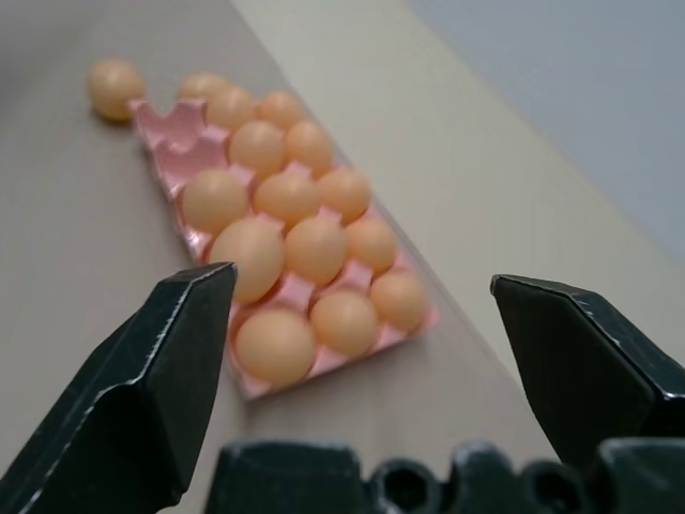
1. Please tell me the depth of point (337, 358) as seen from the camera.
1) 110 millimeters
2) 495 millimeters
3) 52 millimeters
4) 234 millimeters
4
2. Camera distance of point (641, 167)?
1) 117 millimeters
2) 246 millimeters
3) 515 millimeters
3
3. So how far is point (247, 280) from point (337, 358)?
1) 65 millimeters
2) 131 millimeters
1
